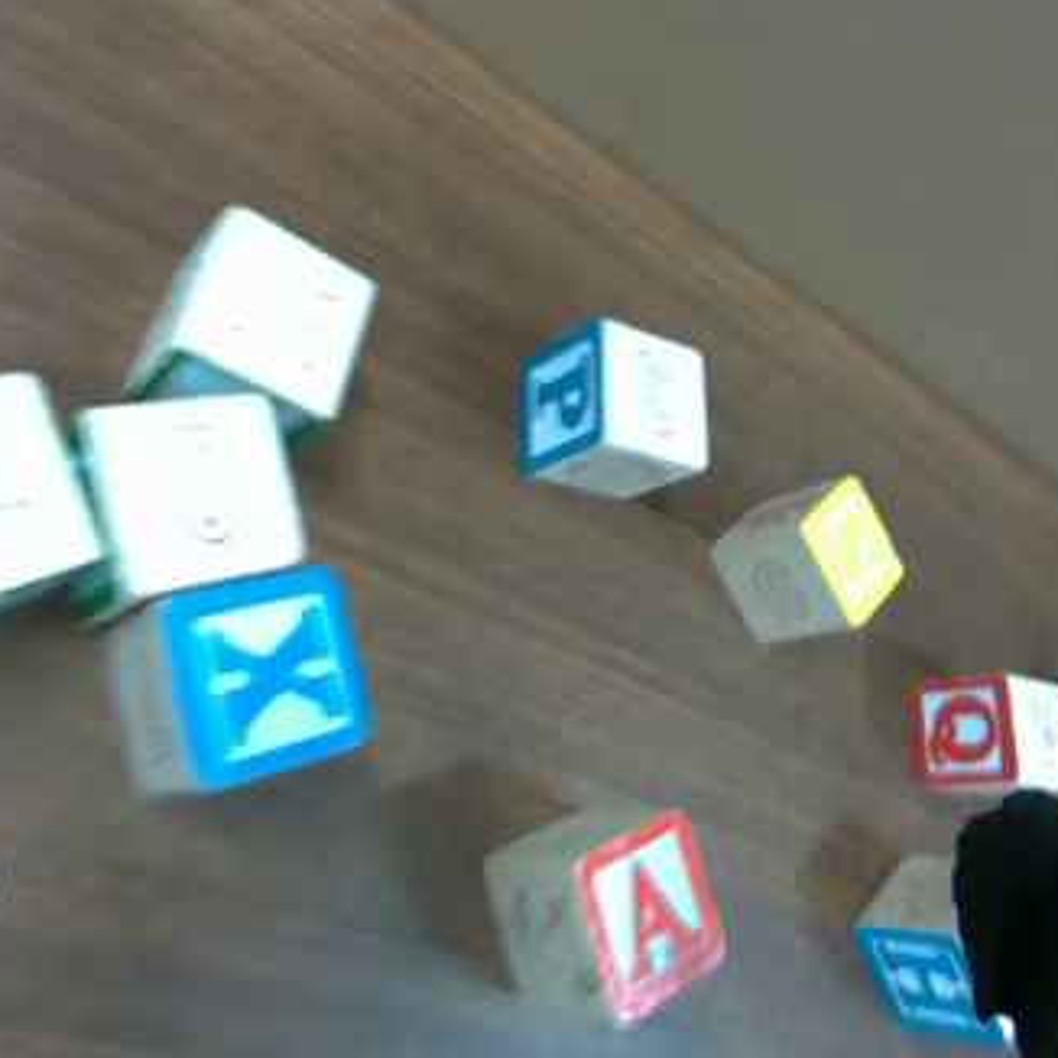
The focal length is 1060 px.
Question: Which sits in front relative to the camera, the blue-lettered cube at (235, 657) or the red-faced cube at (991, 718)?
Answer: the blue-lettered cube

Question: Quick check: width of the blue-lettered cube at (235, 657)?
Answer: approx. 4.1 cm

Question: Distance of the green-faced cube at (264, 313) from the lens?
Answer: approx. 18.3 cm

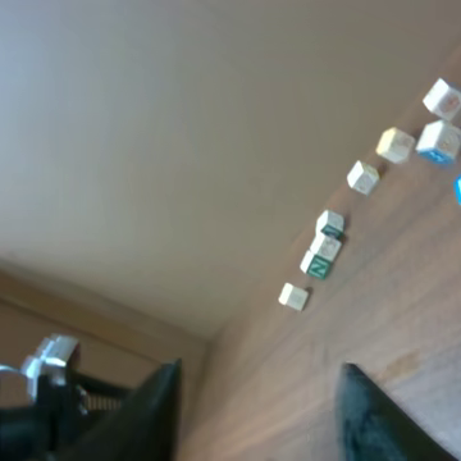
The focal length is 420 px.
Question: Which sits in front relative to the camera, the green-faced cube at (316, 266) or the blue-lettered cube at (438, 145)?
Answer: the blue-lettered cube

